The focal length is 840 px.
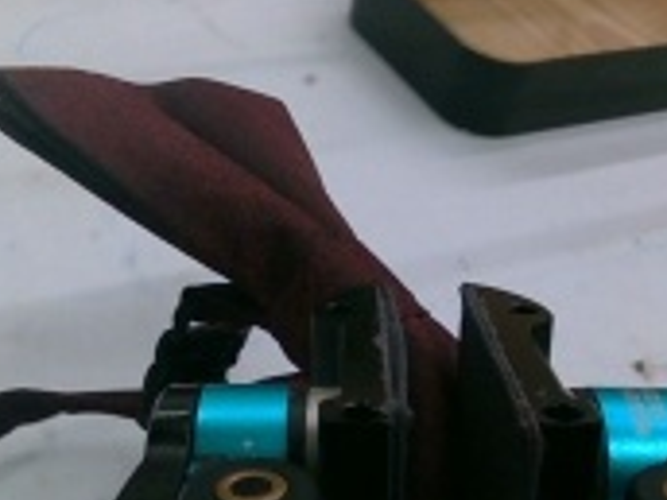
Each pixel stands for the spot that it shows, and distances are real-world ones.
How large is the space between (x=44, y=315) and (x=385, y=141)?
132 mm

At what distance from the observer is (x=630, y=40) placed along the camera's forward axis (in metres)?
0.37

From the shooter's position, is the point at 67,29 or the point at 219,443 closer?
the point at 219,443

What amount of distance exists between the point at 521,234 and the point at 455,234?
22 millimetres

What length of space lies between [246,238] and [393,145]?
153 mm

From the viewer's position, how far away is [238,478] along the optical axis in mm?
70

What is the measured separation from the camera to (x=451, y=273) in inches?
9.46

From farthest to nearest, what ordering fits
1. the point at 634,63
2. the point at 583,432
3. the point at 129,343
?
the point at 634,63
the point at 129,343
the point at 583,432

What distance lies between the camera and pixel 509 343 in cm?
9.2

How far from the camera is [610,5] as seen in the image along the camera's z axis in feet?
1.27

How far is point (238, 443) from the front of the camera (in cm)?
8.1

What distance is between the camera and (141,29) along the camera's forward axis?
30.9 cm

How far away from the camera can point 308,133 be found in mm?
280

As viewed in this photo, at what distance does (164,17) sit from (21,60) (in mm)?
60

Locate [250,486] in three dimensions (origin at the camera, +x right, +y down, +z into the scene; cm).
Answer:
(-0.7, 2.0, 7.0)

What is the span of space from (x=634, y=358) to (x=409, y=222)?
0.07 meters

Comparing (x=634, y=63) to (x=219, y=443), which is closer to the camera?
(x=219, y=443)

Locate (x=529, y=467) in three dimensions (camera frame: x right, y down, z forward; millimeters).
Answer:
(18, 20, 77)

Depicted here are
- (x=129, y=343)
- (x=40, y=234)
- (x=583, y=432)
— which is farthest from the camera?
(x=40, y=234)

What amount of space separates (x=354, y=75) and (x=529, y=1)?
0.351 ft

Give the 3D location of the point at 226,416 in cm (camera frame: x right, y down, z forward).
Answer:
(-1.1, 1.7, 8.3)

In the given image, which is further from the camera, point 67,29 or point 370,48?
point 370,48

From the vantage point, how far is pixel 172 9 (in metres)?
0.33
